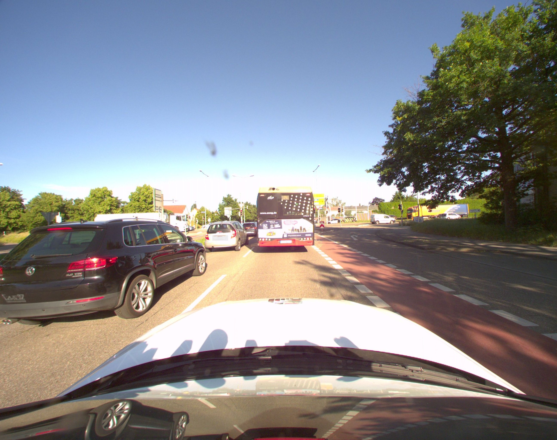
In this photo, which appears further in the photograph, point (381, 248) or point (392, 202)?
point (392, 202)

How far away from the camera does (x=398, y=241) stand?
1274 cm

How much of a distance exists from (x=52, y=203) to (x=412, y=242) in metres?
79.1

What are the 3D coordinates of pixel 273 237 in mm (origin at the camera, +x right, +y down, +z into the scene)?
(-397, 810, 9173)

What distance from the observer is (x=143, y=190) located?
5556 centimetres

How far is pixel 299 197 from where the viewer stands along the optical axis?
9.19m

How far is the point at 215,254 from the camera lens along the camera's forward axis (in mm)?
9783

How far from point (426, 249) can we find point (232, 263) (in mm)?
8949

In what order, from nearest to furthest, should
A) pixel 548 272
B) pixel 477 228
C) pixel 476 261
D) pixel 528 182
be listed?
1. pixel 548 272
2. pixel 476 261
3. pixel 477 228
4. pixel 528 182

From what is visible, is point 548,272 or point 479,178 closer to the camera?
point 548,272

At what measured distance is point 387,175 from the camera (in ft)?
40.9

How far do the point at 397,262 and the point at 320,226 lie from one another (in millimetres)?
16469

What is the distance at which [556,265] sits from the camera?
604 cm

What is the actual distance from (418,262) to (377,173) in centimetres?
916

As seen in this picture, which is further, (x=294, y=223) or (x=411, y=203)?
(x=411, y=203)

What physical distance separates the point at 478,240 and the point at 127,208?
66.4 metres

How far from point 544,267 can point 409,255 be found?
11.4ft

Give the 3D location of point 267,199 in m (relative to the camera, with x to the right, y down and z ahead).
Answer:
(-0.66, -0.85, 9.18)

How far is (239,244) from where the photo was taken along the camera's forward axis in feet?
35.8

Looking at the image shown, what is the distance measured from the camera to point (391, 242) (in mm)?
13349

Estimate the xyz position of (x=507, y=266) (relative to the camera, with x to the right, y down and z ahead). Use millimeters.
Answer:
(6914, 1434, 6393)

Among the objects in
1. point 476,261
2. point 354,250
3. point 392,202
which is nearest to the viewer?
point 476,261

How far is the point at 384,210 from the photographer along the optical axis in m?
64.3
